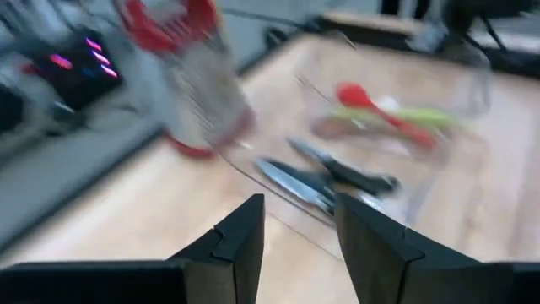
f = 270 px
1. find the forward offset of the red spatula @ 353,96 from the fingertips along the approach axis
Approximately 41 centimeters.
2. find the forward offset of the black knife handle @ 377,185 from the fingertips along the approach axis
Approximately 25 centimeters.
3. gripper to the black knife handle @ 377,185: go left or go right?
The black knife handle @ 377,185? right.
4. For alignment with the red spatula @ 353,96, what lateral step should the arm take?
14 centimeters to the right, approximately.
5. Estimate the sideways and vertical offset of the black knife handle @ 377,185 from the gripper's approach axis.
Move 14 centimeters to the right and 11 centimeters down.
